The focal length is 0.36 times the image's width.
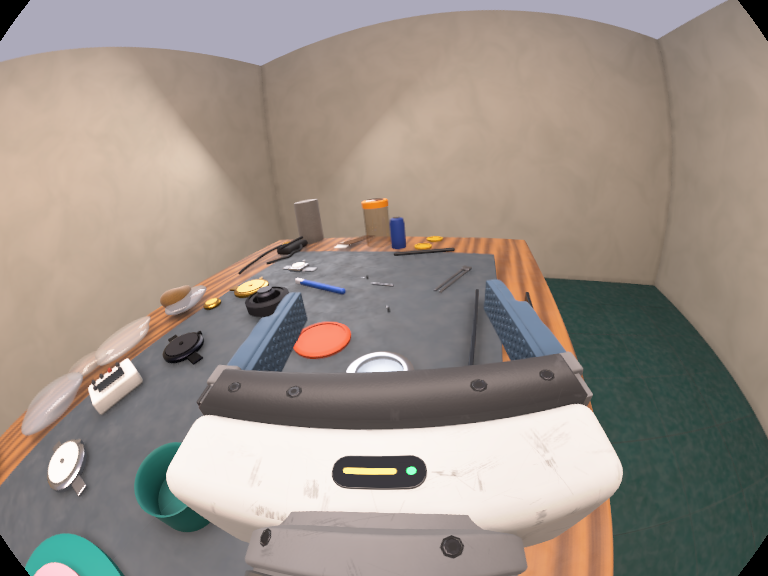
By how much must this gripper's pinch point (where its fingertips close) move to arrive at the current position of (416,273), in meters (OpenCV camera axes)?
(0.089, -0.050, 0.636)

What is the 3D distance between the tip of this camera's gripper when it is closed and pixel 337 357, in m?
0.352

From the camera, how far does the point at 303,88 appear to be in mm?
2274

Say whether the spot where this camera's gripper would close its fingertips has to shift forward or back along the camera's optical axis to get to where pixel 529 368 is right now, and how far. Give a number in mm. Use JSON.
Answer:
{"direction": "back", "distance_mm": 95}

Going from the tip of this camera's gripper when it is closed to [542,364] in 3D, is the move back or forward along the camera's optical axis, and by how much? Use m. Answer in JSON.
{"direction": "back", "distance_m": 0.094}

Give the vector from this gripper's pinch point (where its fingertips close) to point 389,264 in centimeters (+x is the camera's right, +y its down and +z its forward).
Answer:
(1.2, -8.4, 72.6)

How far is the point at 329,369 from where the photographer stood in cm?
45.4

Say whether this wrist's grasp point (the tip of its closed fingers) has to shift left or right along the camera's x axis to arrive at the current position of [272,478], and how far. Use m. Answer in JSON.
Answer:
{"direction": "left", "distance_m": 0.029}

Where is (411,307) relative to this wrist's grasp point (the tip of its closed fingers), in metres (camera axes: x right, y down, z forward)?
(0.057, 0.037, 0.459)

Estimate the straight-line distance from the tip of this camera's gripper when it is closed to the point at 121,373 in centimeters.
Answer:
62.2

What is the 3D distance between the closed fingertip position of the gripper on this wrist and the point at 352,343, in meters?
0.374

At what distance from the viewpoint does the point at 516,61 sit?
1595 mm

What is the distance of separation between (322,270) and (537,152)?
214.6 cm

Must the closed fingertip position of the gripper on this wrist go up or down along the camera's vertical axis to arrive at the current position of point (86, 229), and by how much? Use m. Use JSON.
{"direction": "up", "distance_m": 0.400}

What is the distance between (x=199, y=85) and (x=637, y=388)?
3.996 m

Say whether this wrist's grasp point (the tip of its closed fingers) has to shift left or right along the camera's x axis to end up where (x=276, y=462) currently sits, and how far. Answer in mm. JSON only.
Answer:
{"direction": "left", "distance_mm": 29}

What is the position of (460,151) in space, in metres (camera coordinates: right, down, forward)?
(0.673, -1.200, 2.151)

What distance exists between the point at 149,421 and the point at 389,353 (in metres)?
0.467

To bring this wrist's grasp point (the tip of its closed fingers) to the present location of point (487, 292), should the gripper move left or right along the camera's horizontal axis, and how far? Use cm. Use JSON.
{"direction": "right", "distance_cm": 5.5}

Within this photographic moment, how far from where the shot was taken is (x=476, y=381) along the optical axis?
6.8 cm
